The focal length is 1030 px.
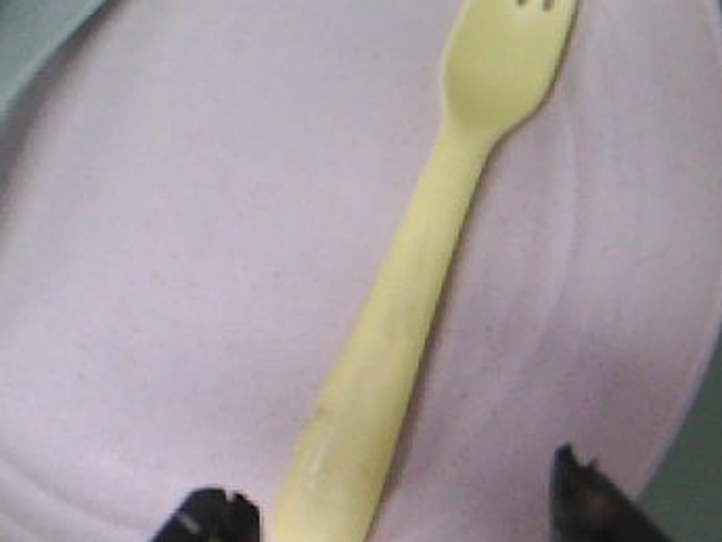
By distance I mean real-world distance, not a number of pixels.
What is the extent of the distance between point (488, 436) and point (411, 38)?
0.307 feet

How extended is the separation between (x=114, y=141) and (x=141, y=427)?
67 mm

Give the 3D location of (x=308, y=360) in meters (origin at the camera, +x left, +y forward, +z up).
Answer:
(0.012, 0.238, -0.021)

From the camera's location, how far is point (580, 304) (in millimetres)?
232

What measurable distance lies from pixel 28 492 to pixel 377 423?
8.2 cm

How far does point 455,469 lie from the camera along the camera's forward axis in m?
0.23

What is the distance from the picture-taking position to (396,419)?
0.750 feet

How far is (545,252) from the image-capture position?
0.24 m

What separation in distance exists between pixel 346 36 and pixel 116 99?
2.21 inches

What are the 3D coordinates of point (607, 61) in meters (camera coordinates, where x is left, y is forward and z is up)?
(-0.056, 0.235, 0.048)

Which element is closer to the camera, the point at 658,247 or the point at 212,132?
the point at 658,247

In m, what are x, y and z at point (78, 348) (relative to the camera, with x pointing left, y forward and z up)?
(0.066, 0.242, -0.018)

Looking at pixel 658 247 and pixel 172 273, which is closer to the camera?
pixel 658 247

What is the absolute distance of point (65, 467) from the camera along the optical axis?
9.44 inches

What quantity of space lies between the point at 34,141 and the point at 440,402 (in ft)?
0.37

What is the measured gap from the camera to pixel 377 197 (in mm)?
239

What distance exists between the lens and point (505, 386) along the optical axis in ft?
0.77

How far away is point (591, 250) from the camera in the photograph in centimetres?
23.4

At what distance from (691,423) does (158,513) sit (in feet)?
0.41

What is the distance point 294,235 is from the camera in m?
0.24

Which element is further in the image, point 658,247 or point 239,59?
point 239,59
